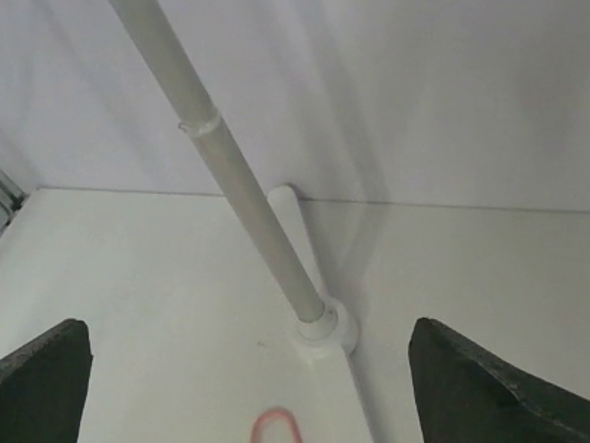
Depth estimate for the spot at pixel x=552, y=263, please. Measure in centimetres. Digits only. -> 53.2
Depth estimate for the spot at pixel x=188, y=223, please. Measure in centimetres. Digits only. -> 71.3
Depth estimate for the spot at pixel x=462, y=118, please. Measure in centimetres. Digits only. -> 52.2
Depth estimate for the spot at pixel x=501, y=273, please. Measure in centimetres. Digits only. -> 54.2
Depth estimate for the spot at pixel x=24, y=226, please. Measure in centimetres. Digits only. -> 82.2
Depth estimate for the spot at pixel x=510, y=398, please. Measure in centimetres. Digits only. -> 9.5
